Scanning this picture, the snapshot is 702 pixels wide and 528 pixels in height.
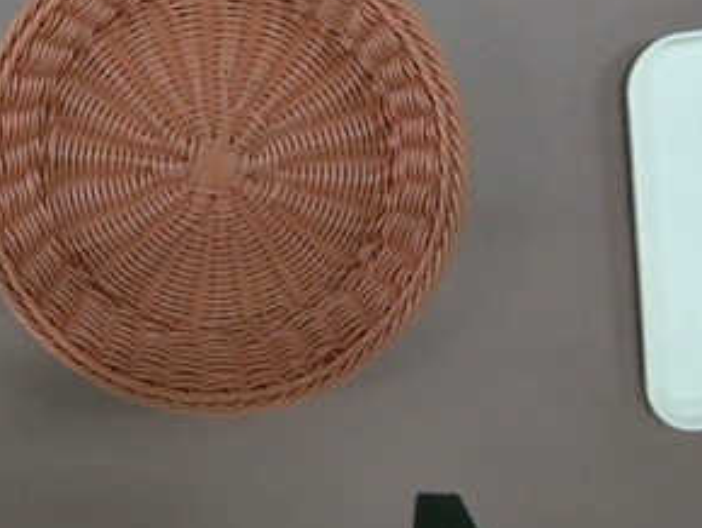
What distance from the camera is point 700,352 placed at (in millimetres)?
677

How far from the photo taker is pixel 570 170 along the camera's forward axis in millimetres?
636

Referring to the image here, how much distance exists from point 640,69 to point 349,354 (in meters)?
0.261

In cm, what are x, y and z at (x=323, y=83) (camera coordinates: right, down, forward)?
(-1.9, -11.2, 58.2)

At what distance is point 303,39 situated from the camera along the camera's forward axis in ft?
1.882

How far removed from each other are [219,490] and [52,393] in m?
0.132

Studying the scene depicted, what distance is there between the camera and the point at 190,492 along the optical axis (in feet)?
2.112

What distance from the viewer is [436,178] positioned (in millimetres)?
568

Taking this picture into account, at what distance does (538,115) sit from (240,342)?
0.241 m

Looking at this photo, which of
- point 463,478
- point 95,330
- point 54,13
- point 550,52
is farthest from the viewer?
point 463,478

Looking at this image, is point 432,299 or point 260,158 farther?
point 432,299

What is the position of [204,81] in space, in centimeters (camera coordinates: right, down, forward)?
(-9.1, -11.3, 57.0)

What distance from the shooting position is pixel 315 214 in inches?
23.63

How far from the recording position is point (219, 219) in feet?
1.940

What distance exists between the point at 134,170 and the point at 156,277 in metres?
0.070

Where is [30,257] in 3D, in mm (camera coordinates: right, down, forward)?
(-197, -3, 555)

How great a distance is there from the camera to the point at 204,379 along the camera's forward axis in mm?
587

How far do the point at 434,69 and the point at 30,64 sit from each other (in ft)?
0.772

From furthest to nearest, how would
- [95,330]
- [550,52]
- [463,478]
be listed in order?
[463,478], [550,52], [95,330]

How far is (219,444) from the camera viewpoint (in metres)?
0.639

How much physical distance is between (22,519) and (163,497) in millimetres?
98

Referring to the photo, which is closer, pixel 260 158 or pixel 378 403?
pixel 260 158
